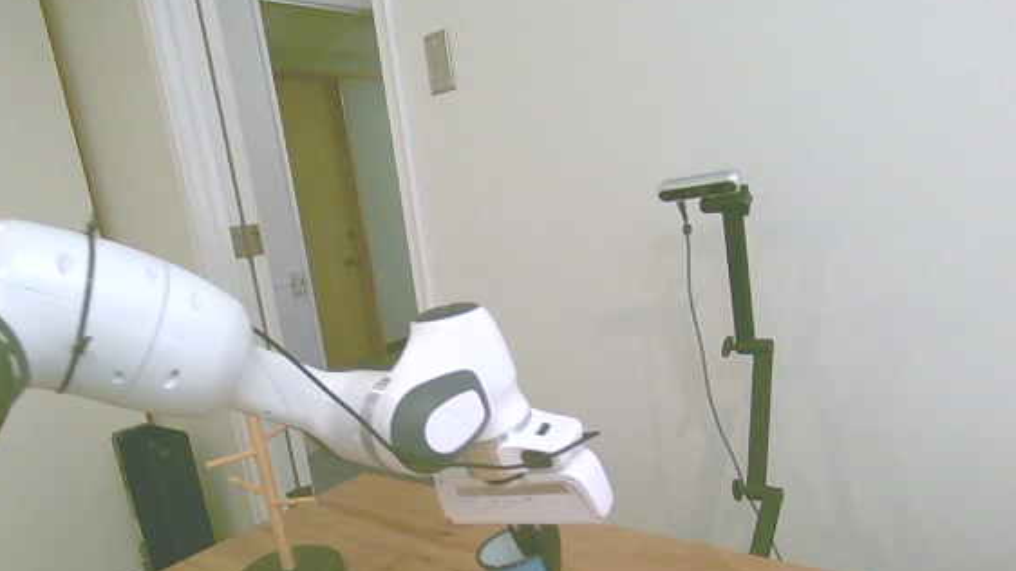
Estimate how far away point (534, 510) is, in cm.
75.9
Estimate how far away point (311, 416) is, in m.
0.693
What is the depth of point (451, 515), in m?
0.820
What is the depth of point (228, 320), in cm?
51.0
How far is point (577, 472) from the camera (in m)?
0.701
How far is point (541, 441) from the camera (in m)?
0.709
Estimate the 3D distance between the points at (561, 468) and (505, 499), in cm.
9.7
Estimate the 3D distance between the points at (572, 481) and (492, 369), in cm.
14.0
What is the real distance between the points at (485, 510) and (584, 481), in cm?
13.8
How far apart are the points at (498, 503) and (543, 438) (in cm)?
10.7
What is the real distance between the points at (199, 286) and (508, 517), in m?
0.417
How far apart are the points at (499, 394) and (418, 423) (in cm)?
10.5
